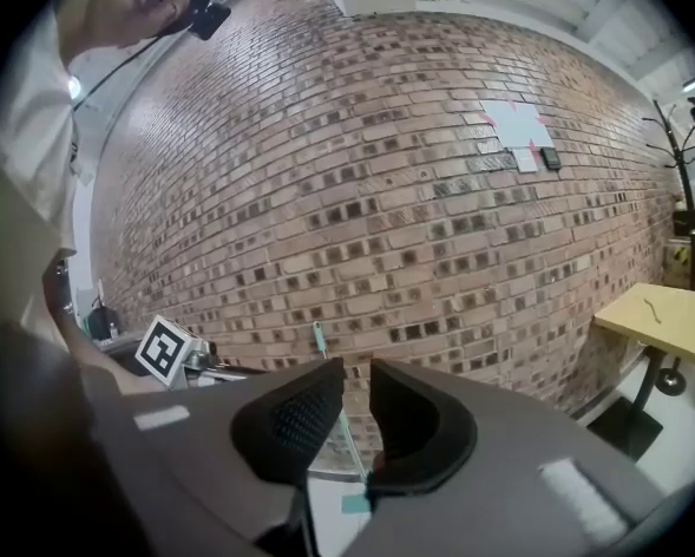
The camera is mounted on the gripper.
Estimate the distance from the camera to the handle at (318, 334). Answer in centimeters. It's roughly 61.0 cm from the lens.
Report the depth value at pixel (343, 235). Answer in centimeters. Roughly 55.1 cm from the viewpoint.
Which is the more distant of pixel (498, 132) and pixel (211, 374)? Pixel (498, 132) is deeper.
Of pixel (480, 230) and pixel (271, 275), which is a longer way from the camera? Looks like pixel (271, 275).
what depth is pixel (267, 312) at
Answer in centimeters. I'd say 64.7 cm.
